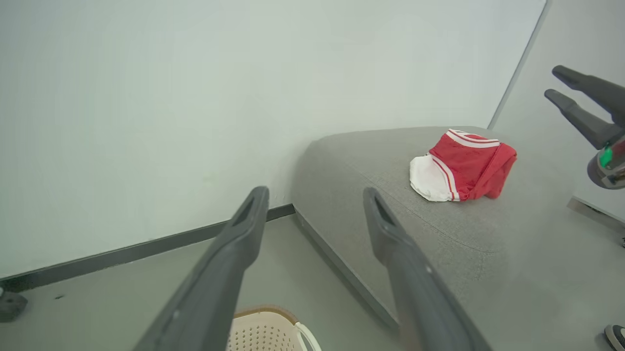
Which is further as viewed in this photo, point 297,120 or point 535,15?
point 535,15

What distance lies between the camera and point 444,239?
1.318ft

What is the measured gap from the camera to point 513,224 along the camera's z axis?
43.9 centimetres

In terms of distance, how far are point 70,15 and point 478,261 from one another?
75.6 cm

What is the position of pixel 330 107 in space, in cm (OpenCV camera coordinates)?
(5.2, -23.7, 71.5)

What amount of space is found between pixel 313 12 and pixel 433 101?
0.69 meters

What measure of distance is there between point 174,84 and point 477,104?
1.44 meters

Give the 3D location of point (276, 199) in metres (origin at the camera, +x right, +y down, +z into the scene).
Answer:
(-0.121, 0.047, 0.781)

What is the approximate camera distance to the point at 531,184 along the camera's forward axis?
587 mm

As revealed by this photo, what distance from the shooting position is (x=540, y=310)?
2.209 ft

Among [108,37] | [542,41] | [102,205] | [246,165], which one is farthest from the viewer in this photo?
[542,41]

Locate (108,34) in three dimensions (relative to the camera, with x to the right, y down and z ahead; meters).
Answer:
(-0.341, -0.252, 0.370)

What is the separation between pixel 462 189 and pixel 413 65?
561mm

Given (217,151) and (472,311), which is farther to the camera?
(217,151)

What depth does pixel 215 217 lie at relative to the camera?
26.84 inches

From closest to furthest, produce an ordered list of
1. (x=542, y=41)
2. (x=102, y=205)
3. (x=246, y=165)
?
(x=102, y=205) → (x=246, y=165) → (x=542, y=41)

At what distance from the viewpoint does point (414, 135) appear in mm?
759

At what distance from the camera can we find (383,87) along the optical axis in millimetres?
793

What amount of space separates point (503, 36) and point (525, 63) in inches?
9.74

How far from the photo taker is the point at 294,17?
0.52 meters

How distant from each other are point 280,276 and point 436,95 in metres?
0.95

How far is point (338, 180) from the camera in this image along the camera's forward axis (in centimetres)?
55.9
